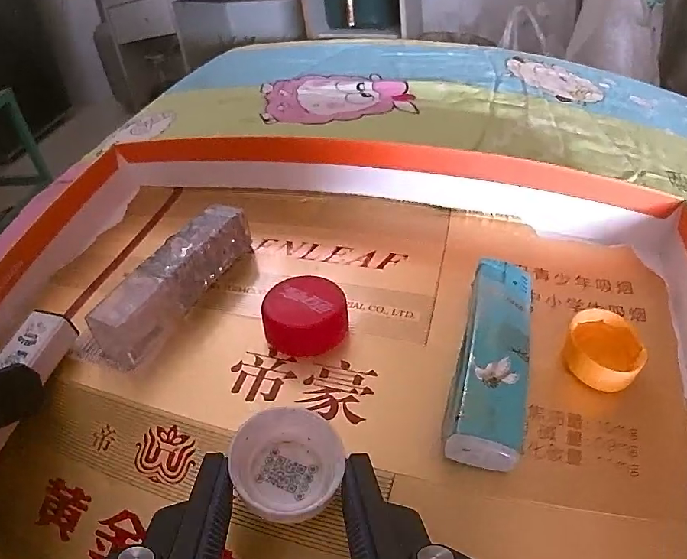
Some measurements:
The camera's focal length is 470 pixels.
[request] i need the depth for the orange tray at (375, 161)
1: 409 mm 2: 215 mm
[reply] 2
[request] Of pixel (376, 514) and the white cap at (287, 473), which sits deeper in the scene?
1: the white cap at (287, 473) 2: pixel (376, 514)
[reply] 1
[request] Pixel (263, 420) or pixel (176, 1): which one is nearer the camera?
1: pixel (263, 420) 2: pixel (176, 1)
[reply] 1
[request] Could you estimate how much farther pixel (298, 14) is from the camera than pixel (97, 362)?
1: 6670 mm 2: 3131 mm 3: 1470 mm 4: 14207 mm
[reply] 3
[request] What's the distance from my viewpoint to pixel (677, 209)?
1: 175 mm 2: 294 mm 3: 495 mm
[reply] 1
[request] Estimate depth: pixel (520, 495).
1: 228 mm 2: 120 mm 3: 435 mm
[reply] 2
[request] How much distance lies between the white cap at (287, 473) and pixel (176, 1), point to point?
1: 597 mm 2: 1813 mm 3: 3160 mm 4: 1041 mm
[reply] 2
